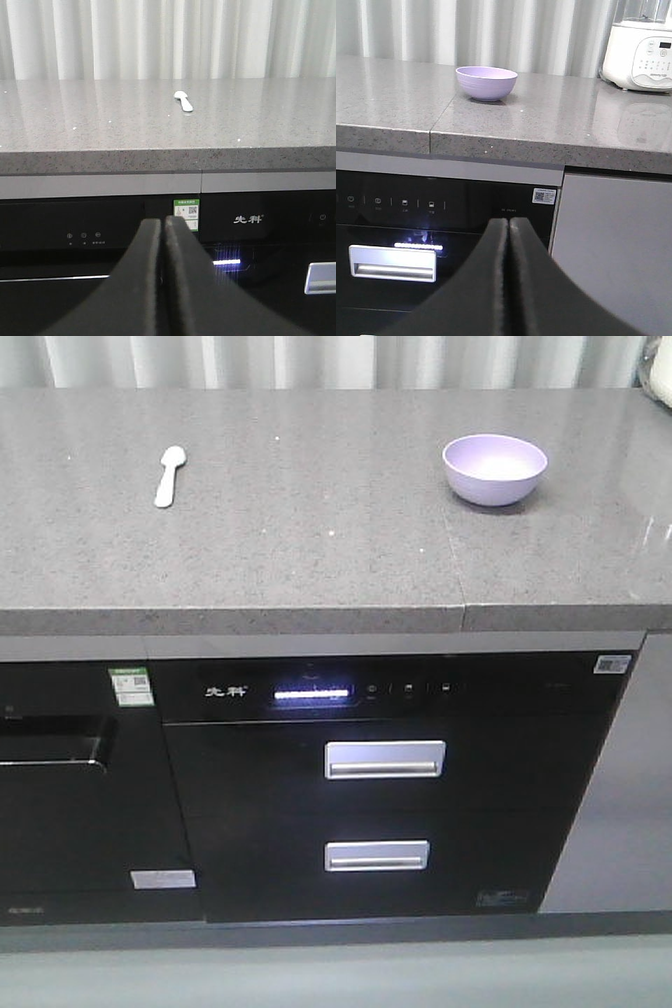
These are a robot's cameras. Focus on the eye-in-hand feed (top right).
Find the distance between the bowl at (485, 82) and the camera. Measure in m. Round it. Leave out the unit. 0.70
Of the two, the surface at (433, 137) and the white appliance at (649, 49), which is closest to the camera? surface at (433, 137)
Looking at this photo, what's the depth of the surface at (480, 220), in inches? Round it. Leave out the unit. 25
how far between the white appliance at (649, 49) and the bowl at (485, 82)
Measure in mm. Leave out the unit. 477
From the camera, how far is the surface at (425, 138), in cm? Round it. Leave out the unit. 56
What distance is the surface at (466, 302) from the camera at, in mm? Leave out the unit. 71
